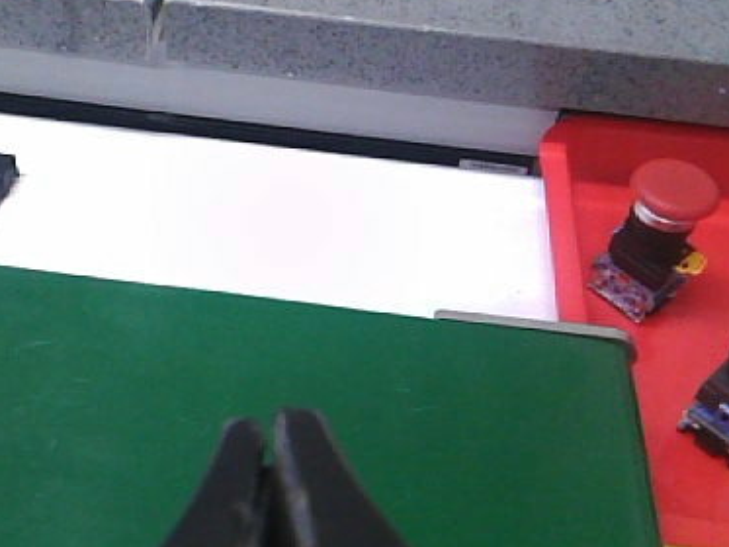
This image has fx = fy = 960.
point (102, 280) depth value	38.2cm
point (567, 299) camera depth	45.8cm
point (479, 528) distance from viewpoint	33.3cm
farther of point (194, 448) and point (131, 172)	Point (131, 172)
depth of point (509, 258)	51.5cm
